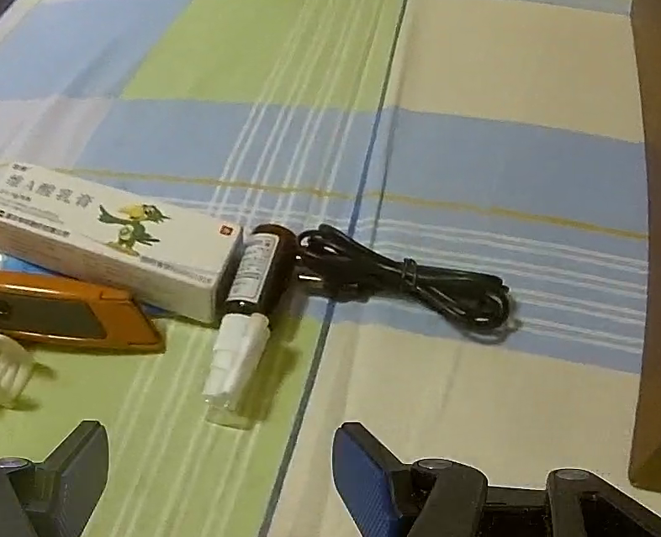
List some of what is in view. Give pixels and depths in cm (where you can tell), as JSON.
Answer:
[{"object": "coiled black cable", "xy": [408, 280]}, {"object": "orange utility knife", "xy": [29, 311], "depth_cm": 26.5}, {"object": "small spray bottle", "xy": [248, 318], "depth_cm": 25.8}, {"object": "white ointment carton", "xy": [109, 242], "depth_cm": 26.3}]

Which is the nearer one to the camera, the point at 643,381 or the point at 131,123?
the point at 643,381

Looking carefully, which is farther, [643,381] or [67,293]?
[67,293]

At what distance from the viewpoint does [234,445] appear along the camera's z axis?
0.243m

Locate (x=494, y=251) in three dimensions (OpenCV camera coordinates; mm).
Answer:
(77, -8, 288)

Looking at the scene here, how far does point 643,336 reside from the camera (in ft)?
0.818

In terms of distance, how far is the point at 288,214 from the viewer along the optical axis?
1.042 ft

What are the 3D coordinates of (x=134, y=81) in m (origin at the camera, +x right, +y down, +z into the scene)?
(-0.133, -0.131, 0.410)

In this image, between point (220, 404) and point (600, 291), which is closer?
point (220, 404)

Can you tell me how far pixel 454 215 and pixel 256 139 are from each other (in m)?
0.124

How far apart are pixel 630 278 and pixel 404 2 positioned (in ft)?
0.892

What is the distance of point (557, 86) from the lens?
35.7cm

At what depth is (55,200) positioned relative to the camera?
0.899 feet

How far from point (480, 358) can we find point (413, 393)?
32 mm

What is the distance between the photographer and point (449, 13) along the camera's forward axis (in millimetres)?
419

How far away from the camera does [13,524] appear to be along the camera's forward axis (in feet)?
0.227

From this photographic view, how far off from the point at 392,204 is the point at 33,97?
0.284m

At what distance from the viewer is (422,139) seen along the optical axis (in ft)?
1.121
